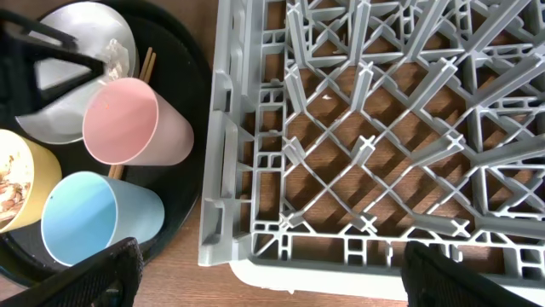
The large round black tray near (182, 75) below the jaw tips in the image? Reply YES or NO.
NO.
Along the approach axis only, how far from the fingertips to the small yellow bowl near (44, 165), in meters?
Approx. 0.216 meters.
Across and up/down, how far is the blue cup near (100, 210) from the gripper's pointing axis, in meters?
In the tool frame, pointing the fingers straight at the blue cup near (100, 210) calls for a shift of 0.174 meters left and 0.099 meters down.
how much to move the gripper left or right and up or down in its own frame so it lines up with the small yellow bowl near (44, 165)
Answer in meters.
The gripper should go 0.269 meters left and 0.077 meters down.
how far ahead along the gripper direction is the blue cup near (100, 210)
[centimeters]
Approx. 15.9 centimeters.
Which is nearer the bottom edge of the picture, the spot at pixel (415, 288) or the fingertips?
The spot at pixel (415, 288) is closer to the bottom edge than the fingertips.
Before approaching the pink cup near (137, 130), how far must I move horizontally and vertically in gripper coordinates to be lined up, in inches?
The sideways and vertical offset from the gripper's axis to the pink cup near (137, 130) is 5.3 inches left and 1.0 inches down.
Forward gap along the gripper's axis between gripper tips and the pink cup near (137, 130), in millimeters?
Close to 190 millimeters.
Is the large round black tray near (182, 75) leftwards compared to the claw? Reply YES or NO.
YES
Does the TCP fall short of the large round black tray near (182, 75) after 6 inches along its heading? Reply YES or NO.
YES
